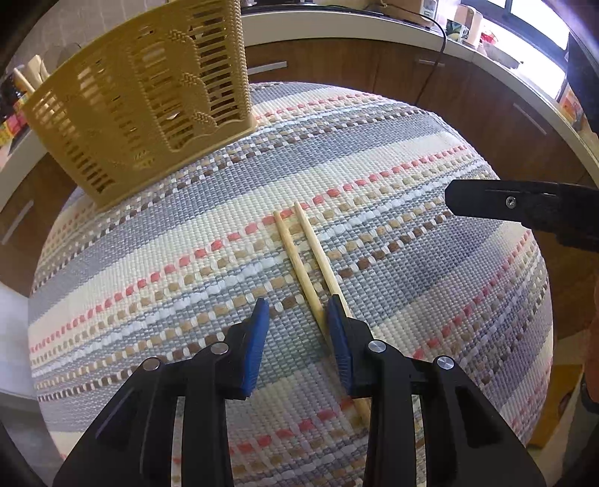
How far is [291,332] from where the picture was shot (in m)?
0.12

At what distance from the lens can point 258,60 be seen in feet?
0.83

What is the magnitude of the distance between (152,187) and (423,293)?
0.760ft

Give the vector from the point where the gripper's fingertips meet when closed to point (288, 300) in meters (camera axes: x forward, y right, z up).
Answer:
(0.000, -0.006, 0.005)

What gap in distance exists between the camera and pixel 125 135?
0.407 feet

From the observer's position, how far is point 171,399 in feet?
0.18

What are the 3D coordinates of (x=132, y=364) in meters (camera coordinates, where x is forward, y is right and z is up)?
(0.109, -0.111, -0.077)

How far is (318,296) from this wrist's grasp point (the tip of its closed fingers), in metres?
0.01

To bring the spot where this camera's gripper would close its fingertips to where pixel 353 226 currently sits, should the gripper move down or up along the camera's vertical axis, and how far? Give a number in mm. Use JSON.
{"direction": "up", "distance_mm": 50}

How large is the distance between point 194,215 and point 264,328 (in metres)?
0.10

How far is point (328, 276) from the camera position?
0.442 feet

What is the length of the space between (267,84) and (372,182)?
0.20m

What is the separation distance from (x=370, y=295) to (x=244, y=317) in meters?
0.08

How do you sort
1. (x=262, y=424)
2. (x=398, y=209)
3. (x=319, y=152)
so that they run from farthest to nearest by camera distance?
(x=319, y=152) → (x=398, y=209) → (x=262, y=424)

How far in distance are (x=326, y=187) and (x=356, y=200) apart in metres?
0.03

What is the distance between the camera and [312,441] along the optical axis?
0.10 meters

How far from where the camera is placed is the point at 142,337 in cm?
11.8

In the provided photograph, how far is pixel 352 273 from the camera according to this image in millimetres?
138

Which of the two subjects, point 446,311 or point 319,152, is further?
point 319,152

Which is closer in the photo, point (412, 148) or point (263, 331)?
point (263, 331)

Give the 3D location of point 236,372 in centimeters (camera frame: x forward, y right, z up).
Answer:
(6.7, -2.1, -4.2)

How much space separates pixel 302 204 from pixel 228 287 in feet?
0.25

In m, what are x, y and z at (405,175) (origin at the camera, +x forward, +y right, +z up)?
(0.175, 0.091, 0.062)

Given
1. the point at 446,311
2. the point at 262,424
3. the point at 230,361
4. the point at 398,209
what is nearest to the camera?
the point at 230,361

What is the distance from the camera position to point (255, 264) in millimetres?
141

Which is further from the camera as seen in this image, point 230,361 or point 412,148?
point 412,148

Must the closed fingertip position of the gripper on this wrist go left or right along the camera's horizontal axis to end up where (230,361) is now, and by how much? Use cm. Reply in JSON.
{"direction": "left", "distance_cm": 2.4}
